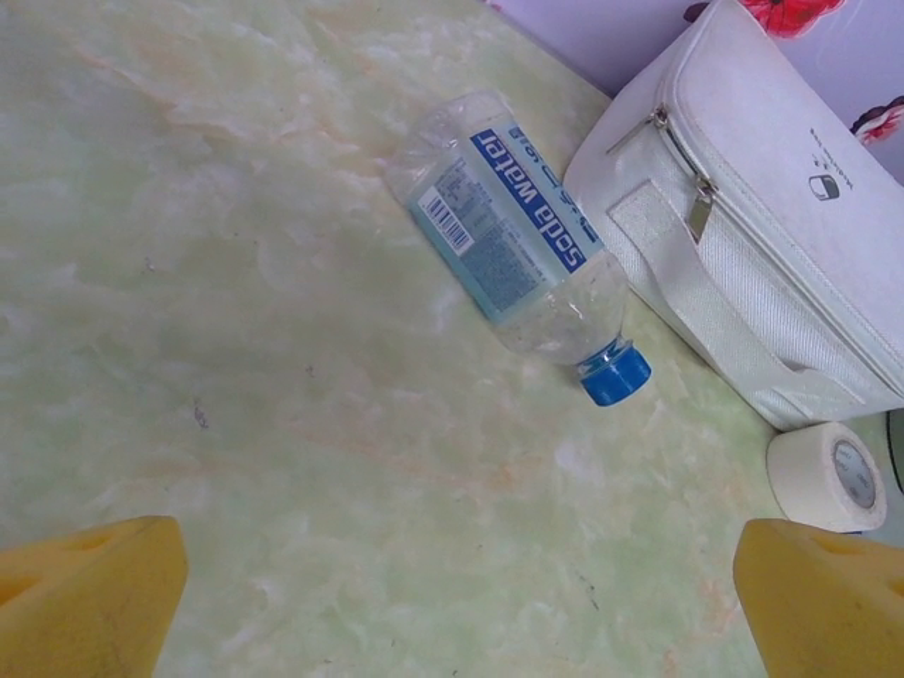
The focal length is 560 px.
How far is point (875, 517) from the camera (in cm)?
33.8
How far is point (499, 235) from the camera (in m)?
0.247
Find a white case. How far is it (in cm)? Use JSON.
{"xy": [749, 218], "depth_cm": 28.5}
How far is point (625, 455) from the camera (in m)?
0.300
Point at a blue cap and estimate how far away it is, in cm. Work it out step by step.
Location: (619, 375)
Edge pixels: (590, 397), (645, 359)
Span in the image = √((645 - 590)² + (397 - 359)²) = 67 px
True span ≈ 3.2 cm
Distance = focal length × true span / span in the image = 560 × 3.2 / 67 = 26.7 cm
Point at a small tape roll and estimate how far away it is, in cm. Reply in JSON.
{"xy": [821, 466], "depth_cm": 33.3}
